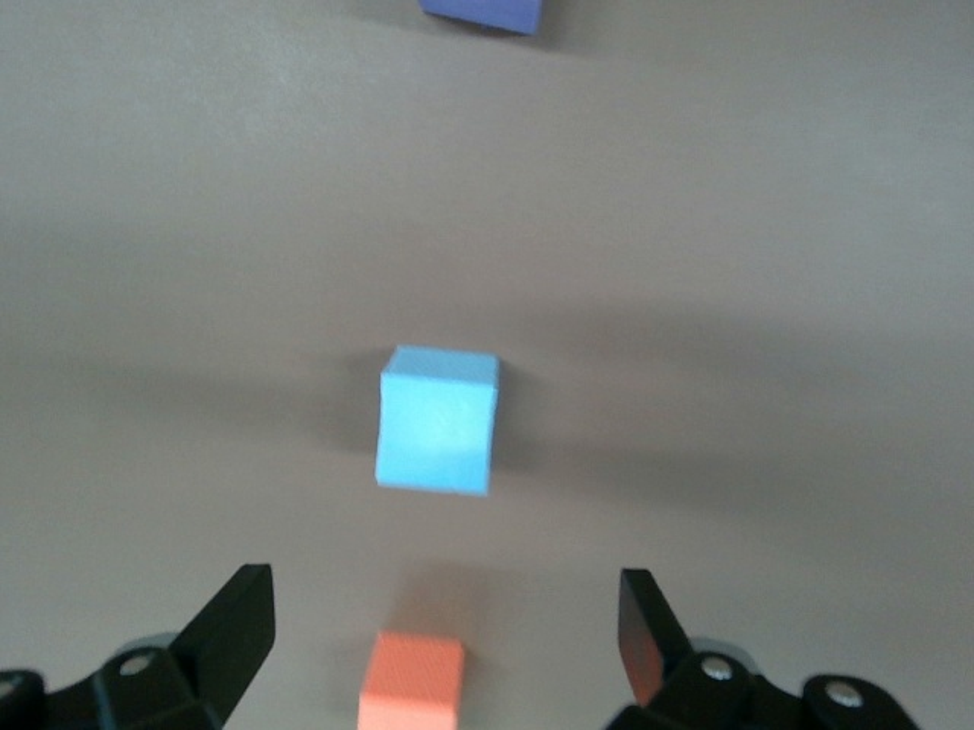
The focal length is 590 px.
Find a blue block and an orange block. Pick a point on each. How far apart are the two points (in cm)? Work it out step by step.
Blue block: pixel (439, 422), depth ≈ 30.4 cm
Orange block: pixel (413, 686), depth ≈ 37.7 cm
Difference across the image ≈ 17.9 cm
Depth difference = 37.7 - 30.4 = 7.3 cm
Total distance = sqrt(difference across the image^2 + depth difference^2) = sqrt(17.9^2 + 7.3^2) = 19.3 cm
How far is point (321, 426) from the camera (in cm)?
37.1
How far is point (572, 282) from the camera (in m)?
0.343
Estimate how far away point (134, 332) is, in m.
0.355
